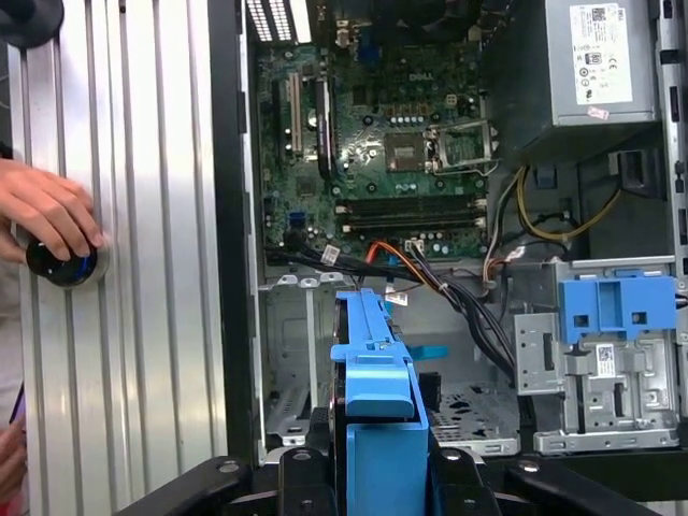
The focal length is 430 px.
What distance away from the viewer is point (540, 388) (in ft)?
1.036

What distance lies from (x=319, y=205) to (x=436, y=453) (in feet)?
1.212

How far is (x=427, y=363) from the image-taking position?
47.6 centimetres

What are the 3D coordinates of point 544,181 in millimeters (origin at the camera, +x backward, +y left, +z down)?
(-470, -225, -91)

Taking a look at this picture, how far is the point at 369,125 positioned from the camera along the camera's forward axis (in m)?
0.466

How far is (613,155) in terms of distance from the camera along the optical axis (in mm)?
386

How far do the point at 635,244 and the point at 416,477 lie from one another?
350mm

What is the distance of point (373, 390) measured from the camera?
11.6 cm

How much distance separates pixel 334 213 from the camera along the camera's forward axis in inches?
18.20

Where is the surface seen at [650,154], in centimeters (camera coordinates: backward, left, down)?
(-32.2, -23.6, -8.3)

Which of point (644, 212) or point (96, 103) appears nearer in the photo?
point (644, 212)

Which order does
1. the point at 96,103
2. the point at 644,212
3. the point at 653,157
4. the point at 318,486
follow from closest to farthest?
the point at 318,486, the point at 653,157, the point at 644,212, the point at 96,103

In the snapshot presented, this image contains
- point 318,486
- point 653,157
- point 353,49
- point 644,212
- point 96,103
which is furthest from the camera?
point 96,103

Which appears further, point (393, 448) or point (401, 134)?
point (401, 134)

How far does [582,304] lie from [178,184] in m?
0.422

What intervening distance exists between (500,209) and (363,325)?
1.116ft

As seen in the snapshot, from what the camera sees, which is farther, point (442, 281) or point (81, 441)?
point (81, 441)

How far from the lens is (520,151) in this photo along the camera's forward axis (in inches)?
15.55

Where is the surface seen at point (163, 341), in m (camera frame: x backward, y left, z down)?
(-0.485, 0.203, 0.090)

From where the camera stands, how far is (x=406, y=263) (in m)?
0.411

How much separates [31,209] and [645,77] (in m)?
0.560

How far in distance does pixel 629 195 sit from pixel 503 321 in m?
0.156

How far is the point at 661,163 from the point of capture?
318 millimetres
